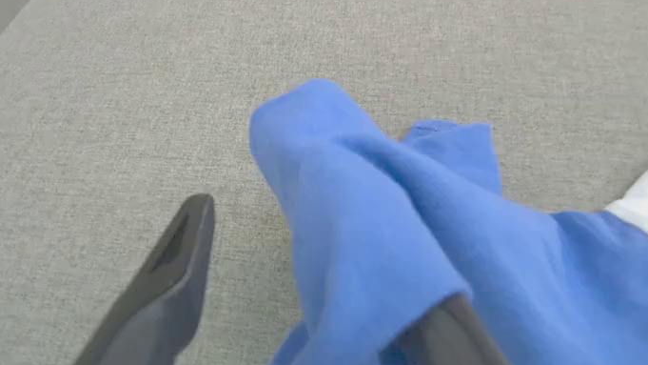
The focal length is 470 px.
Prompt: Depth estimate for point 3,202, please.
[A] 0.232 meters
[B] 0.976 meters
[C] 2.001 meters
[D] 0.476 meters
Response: [A]

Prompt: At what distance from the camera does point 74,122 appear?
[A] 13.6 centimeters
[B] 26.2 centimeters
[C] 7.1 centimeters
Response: [B]

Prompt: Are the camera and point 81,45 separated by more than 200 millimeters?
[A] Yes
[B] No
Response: [A]

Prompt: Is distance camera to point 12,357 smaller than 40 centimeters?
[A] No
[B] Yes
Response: [B]

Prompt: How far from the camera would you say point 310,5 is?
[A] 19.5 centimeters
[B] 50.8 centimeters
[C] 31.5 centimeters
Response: [C]

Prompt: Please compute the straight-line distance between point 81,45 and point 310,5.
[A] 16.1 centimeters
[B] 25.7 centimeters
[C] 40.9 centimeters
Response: [A]

